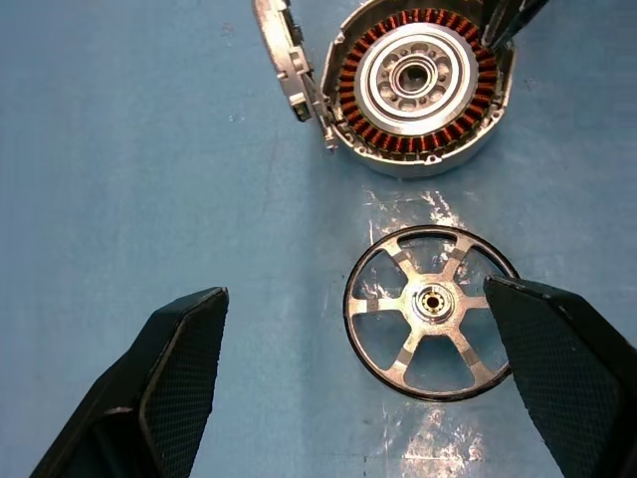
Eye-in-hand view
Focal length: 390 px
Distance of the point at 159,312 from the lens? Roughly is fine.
It's about 81 millimetres away.
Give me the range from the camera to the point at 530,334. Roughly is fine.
About 84 millimetres.
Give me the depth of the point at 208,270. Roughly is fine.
About 245 millimetres from the camera.
